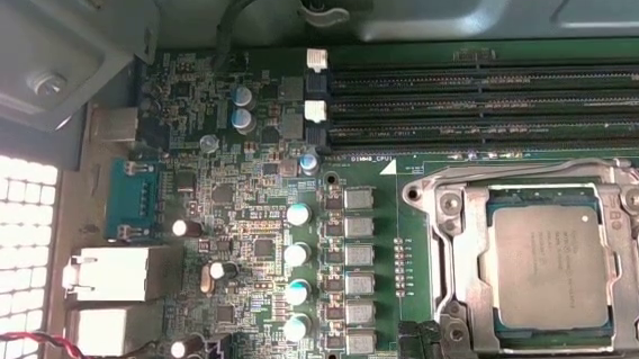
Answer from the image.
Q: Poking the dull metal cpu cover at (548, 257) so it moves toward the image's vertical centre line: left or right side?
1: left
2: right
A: 2
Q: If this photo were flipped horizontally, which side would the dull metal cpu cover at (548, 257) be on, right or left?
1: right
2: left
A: 2
